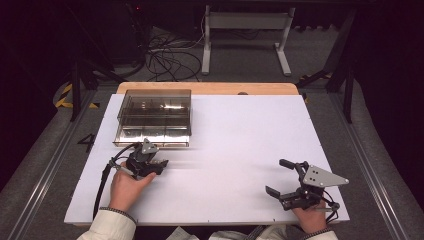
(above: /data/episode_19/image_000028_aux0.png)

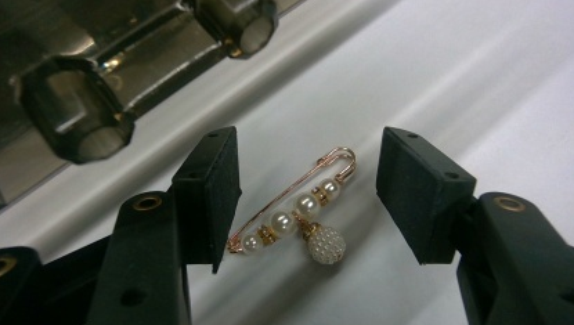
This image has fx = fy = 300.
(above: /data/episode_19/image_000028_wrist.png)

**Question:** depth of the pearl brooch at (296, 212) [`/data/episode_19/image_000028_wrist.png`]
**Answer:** 11.0 cm

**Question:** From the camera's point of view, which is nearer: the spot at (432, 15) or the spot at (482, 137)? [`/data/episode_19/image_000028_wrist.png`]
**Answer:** the spot at (482, 137)

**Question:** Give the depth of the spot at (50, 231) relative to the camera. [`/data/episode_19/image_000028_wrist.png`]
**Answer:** 12.1 cm

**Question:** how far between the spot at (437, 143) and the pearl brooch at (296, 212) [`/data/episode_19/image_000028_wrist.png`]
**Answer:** 6.2 cm

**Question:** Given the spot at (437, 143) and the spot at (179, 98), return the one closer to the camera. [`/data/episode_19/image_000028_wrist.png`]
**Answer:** the spot at (437, 143)

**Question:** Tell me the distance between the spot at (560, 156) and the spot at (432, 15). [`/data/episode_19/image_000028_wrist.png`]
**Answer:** 8.1 cm

